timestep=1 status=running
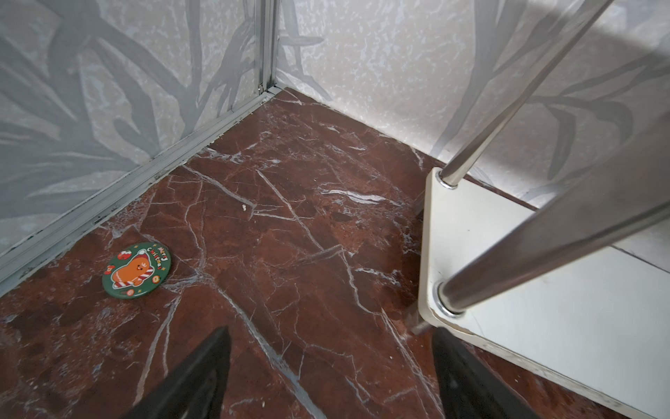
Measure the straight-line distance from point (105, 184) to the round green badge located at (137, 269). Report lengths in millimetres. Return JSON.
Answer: {"result_mm": 172}
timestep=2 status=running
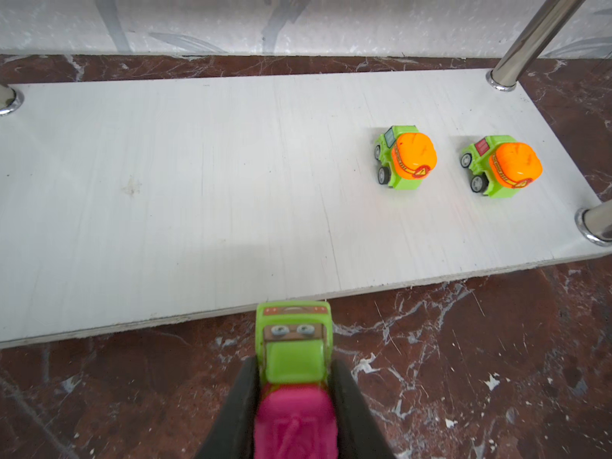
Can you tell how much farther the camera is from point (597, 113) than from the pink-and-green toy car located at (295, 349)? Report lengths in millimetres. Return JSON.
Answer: {"result_mm": 288}
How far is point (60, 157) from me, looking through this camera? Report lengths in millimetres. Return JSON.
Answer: {"result_mm": 188}
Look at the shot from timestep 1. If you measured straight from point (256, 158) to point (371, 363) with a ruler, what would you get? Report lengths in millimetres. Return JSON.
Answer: {"result_mm": 275}
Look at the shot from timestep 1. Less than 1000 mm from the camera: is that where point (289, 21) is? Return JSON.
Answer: {"result": true}
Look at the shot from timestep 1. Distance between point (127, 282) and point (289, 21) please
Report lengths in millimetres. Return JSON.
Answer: {"result_mm": 464}
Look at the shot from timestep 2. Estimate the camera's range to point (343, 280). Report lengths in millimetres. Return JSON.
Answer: {"result_mm": 173}
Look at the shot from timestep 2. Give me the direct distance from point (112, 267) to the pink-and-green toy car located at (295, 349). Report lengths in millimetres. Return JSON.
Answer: {"result_mm": 144}
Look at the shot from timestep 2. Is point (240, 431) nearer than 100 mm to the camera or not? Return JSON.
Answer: {"result": true}
